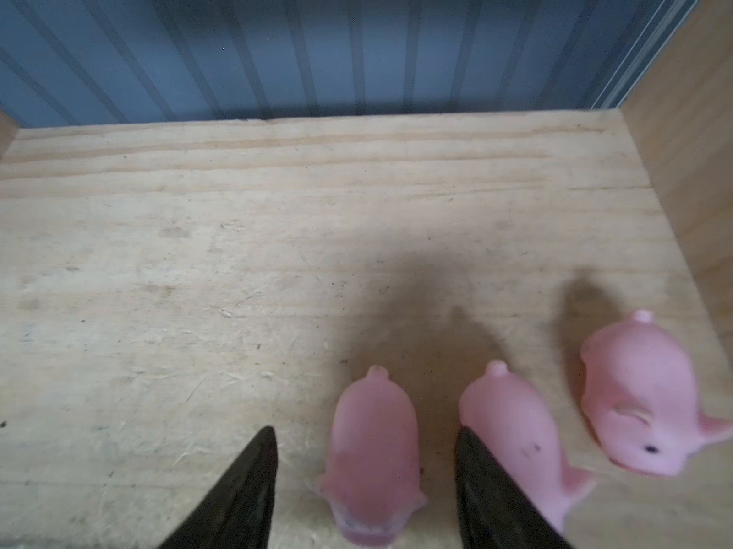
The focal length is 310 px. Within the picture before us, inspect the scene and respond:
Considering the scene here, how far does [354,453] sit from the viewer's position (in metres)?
0.10

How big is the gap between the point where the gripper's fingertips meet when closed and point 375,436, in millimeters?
4

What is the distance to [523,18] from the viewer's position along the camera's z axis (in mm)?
294

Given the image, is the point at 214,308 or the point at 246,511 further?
the point at 214,308

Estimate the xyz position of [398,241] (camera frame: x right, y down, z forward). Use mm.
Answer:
(15, -15, 151)

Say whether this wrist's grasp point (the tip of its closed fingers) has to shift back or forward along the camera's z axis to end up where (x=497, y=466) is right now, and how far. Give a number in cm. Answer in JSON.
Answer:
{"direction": "back", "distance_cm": 1.8}

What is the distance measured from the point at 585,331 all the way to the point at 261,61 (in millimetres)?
353

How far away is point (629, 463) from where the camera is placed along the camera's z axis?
0.332 feet

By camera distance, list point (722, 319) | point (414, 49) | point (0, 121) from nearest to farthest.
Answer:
point (722, 319) < point (0, 121) < point (414, 49)

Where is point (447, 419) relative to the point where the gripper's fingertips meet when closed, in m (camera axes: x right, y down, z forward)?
(0.032, 0.005, 0.025)

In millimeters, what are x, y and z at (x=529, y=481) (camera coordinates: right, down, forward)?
(47, 56, 90)

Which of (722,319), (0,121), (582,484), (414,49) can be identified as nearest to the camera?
(582,484)

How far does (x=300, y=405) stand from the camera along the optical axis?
126 millimetres

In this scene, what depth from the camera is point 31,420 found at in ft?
0.42

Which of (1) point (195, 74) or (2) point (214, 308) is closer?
(2) point (214, 308)

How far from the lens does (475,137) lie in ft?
0.57

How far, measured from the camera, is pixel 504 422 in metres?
0.10

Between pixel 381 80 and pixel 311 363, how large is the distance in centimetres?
31.9

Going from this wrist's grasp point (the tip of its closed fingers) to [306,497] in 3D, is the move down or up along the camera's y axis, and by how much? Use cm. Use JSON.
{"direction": "down", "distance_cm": 2.8}

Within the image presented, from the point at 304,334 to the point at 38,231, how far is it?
0.16 m

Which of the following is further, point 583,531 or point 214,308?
point 214,308

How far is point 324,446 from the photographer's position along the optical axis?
0.393ft

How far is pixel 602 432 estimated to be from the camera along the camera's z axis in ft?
0.35

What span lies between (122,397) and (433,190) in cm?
16.7

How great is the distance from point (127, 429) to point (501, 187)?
0.20 metres

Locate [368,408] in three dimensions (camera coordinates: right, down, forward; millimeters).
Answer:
(0, 41, 101)

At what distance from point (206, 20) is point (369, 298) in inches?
11.95
